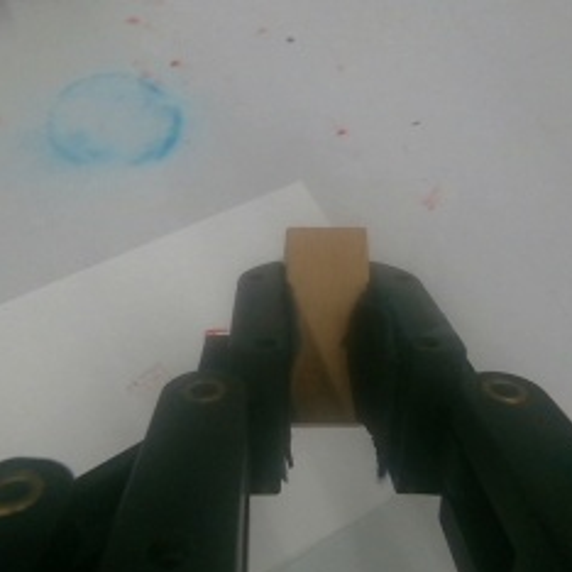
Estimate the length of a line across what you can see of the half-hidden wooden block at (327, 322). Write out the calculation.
Real size ≈ 4.1 cm
Edge pixels: (327, 228), (327, 424)
Size in pixels = 424 - 228 = 196 px
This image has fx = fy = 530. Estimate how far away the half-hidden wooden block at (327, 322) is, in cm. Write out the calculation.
Depth = focal length * real size / size in pixels = 530 * 4.1 / 196 = 11.1 cm
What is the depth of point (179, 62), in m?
0.211
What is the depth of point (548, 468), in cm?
6.0
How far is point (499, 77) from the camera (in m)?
0.225
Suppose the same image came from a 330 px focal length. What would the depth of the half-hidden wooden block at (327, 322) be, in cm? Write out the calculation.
Depth = focal length * real size / size in pixels = 330 * 4.1 / 196 = 6.9 cm
